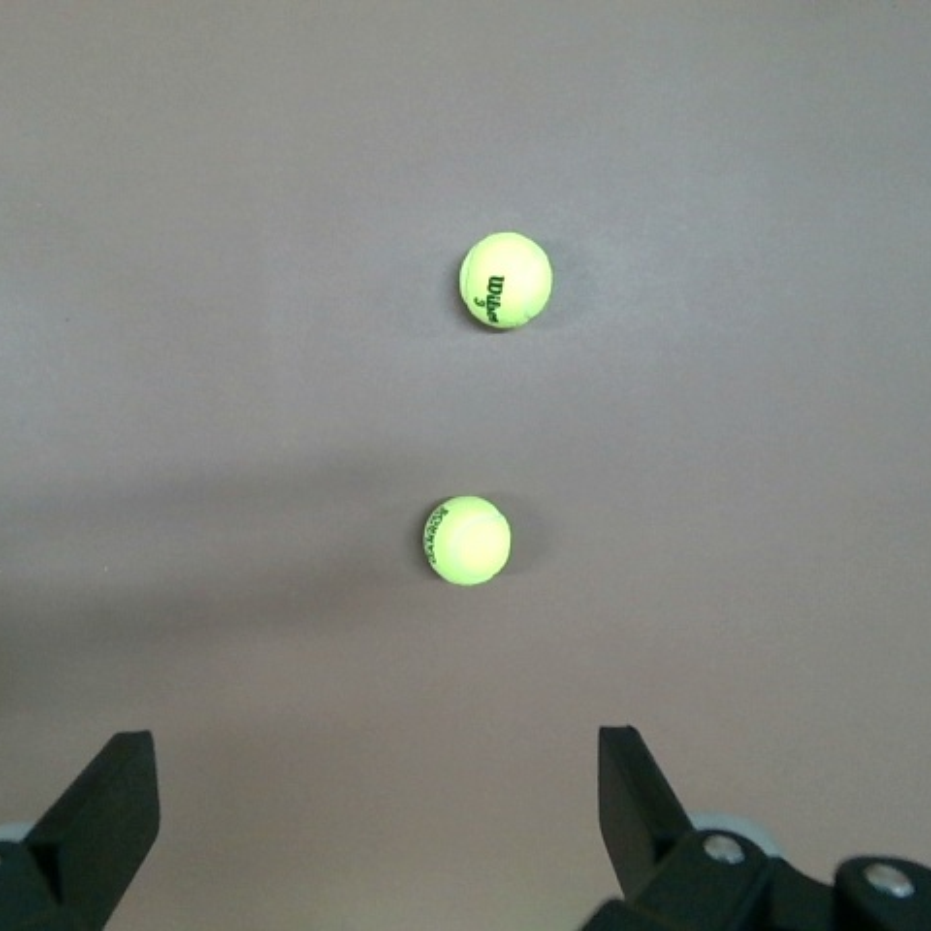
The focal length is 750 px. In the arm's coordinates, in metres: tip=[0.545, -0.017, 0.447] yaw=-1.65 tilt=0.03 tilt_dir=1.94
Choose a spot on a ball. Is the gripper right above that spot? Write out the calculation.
Ball: at (468, 532)
Where the gripper would land: (421, 472)
Error right in the picture ≈ 0.035 m
Error up in the picture ≈ -0.036 m
Picture right, in the arm's axes = (cos(yaw), sin(yaw)) = (cos(-1.65), sin(-1.65)) = (-0.079, -0.997)
Picture up, in the arm's axes = (-sin(yaw), cos(yaw)) = (0.997, -0.079)
Move = error right × picture right + error up × picture up = 0.035 × (-0.079, -0.997) + (-0.036) × (0.997, -0.079) = (-0.039, -0.032) m
New position = tip + move = (0.545, -0.017) + (-0.039, -0.032) = (0.506, -0.049) m
Length of the move = √((-0.039)² + (-0.032)²) = 0.050 m
Lined up (within 0.02 m)? 0.050 ≥ 0.02, so no
